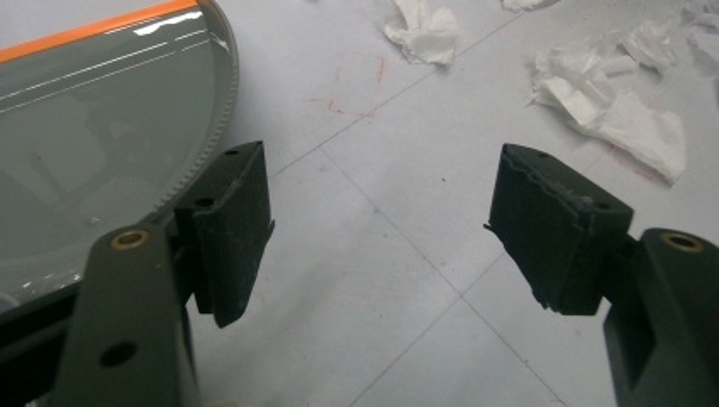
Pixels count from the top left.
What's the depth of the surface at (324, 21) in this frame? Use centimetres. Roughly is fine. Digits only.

21

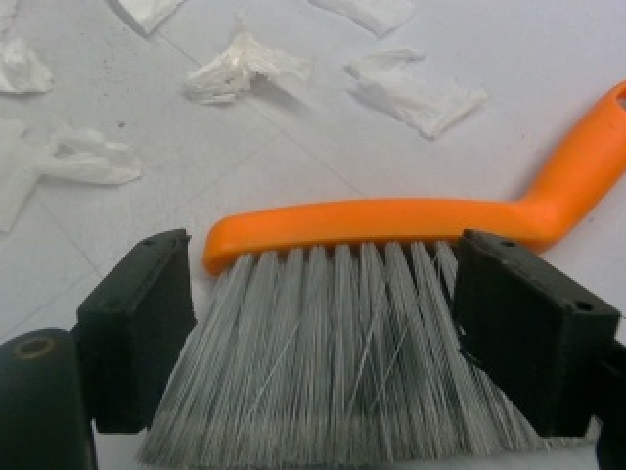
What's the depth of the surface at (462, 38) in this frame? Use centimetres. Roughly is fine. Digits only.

21

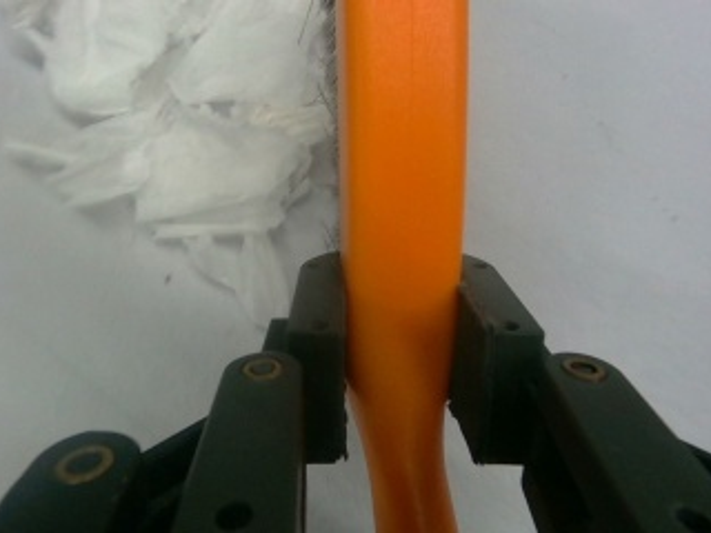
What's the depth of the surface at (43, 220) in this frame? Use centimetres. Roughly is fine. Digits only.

17

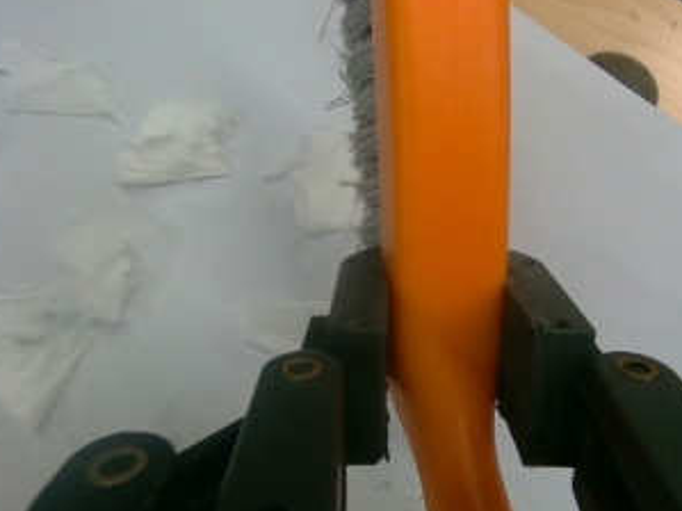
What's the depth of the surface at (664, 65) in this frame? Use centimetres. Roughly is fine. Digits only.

28

